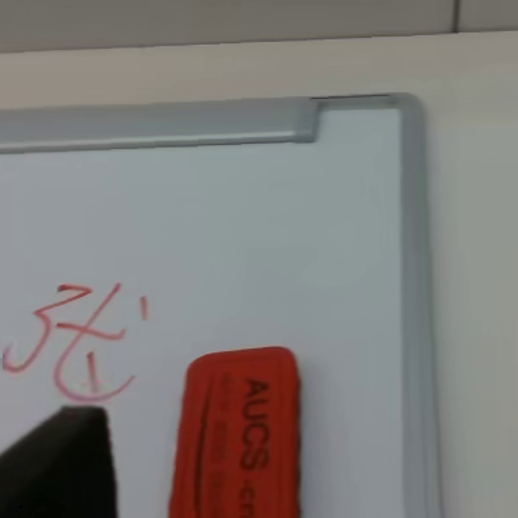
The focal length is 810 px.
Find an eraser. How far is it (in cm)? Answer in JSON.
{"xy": [237, 449], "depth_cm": 38.3}
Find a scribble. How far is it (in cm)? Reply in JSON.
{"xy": [77, 338], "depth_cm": 46.8}
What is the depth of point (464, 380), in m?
0.430
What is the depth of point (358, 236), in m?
0.506
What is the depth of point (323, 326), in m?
0.459
